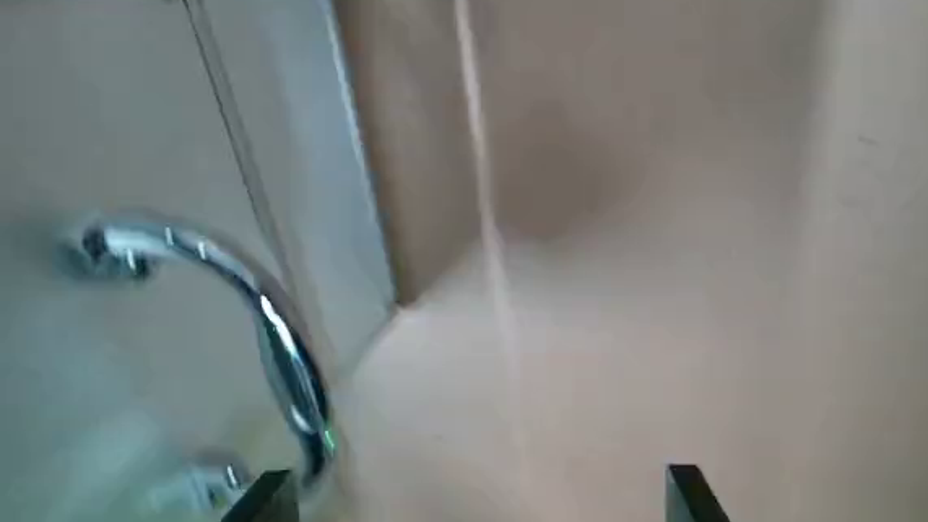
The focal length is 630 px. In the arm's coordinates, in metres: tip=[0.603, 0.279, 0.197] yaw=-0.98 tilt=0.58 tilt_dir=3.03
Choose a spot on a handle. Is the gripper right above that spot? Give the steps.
Handle: at (114, 247)
Spot straight below the gripper: (658, 174)
Gap right in the image ≈ -0.168 m
Gap up in the image ≈ 0.010 m (measured in the arm's xy plane; from this camera angle, the point appears below the landing spot)
Image right, in the arm's axes = (cos(yaw), sin(yaw)) = (cos(-0.98), sin(-0.98)) = (0.557, -0.830)
Image up, in the arm's axes = (-sin(yaw), cos(yaw)) = (0.830, 0.557)
Move = gap right × image right + gap up × image up = -0.168 × (0.557, -0.830) + 0.010 × (0.830, 0.557) = (-0.085, 0.145) m
New position = tip + move = (0.603, 0.279) + (-0.085, 0.145) = (0.518, 0.424) m
Distance to move = √((-0.085)² + 0.145²) = 0.168 m
Lined up (within 0.02 m)? 0.168 ≥ 0.02, so no
